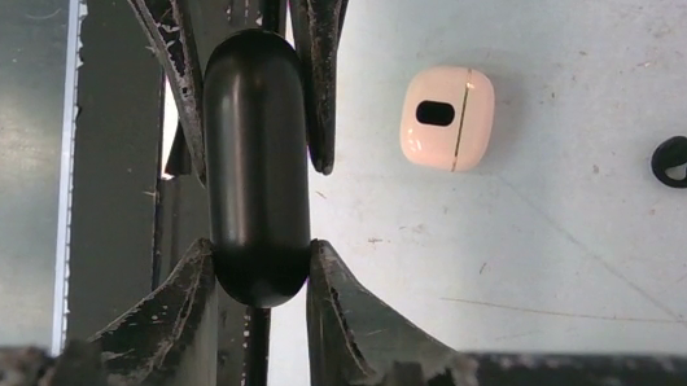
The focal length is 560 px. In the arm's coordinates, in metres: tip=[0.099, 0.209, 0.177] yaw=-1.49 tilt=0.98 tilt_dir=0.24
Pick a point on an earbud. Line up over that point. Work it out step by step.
Earbud: at (675, 150)
Going straight down, the gripper lands at: (263, 251)
Gap right in the picture ≈ 0.165 m
Gap up in the picture ≈ 0.041 m
Picture right, in the arm's axes = (cos(yaw), sin(yaw)) = (cos(-1.49), sin(-1.49)) = (0.081, -0.997)
Picture up, in the arm's axes = (-sin(yaw), cos(yaw)) = (0.997, 0.081)
Move = gap right × picture right + gap up × picture up = 0.165 × (0.081, -0.997) + 0.041 × (0.997, 0.081) = (0.054, -0.161) m
New position = tip + move = (0.099, 0.209) + (0.054, -0.161) = (0.153, 0.048) m
Length of the move = √(0.054² + (-0.161)²) = 0.170 m
Lined up before moving (within 0.02 m)? 0.170 ≥ 0.02, so no
